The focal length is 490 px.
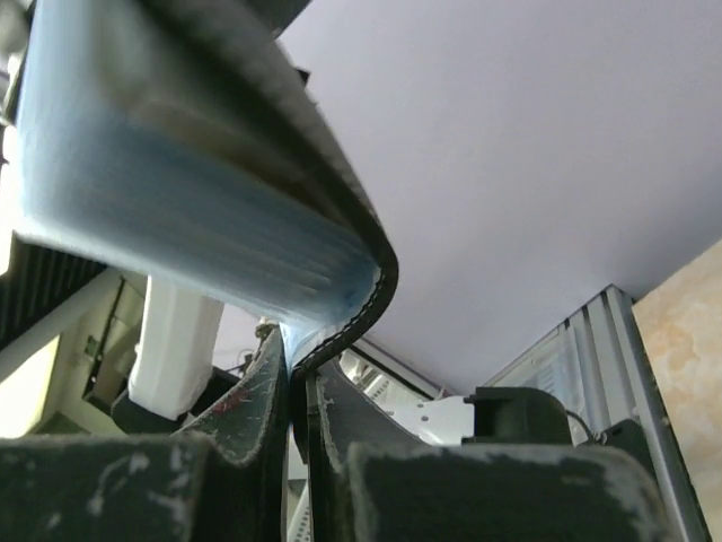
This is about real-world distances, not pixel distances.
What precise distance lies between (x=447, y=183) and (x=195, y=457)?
0.61m

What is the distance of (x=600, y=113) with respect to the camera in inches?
21.10

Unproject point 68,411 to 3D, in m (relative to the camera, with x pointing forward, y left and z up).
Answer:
(4.610, 2.943, -1.412)

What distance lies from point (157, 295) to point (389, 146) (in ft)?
1.17

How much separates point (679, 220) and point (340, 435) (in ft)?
2.02

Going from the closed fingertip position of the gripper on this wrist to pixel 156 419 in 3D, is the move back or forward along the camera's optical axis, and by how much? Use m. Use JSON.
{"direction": "forward", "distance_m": 0.260}

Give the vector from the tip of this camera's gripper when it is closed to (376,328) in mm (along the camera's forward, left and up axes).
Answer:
(608, -40, -66)

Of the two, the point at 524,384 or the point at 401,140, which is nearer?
the point at 401,140

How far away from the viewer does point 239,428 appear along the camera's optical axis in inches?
2.99

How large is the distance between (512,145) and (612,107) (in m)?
0.10

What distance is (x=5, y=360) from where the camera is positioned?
11.877 feet

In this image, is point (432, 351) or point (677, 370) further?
point (432, 351)

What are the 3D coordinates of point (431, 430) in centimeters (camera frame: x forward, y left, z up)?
(37.9, -5.3, -12.2)

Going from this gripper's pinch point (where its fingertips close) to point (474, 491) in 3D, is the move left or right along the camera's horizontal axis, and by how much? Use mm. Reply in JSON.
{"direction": "right", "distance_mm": 25}

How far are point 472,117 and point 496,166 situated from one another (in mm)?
65

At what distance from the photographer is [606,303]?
62.8cm

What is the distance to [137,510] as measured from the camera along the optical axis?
0.03m

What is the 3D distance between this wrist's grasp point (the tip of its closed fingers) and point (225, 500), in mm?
107

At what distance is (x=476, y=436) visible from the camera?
0.37 meters

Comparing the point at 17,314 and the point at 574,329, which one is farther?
the point at 17,314

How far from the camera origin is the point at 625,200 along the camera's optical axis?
575 millimetres

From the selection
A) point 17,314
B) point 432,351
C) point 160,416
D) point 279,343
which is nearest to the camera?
point 279,343

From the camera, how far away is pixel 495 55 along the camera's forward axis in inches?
20.89

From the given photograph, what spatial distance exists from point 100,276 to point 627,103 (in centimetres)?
469.0

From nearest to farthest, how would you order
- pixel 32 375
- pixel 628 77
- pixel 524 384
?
pixel 628 77
pixel 524 384
pixel 32 375

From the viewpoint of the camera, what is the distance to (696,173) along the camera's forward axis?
0.54 metres

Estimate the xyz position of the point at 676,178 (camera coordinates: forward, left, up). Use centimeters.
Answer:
(55.1, -33.5, 9.8)
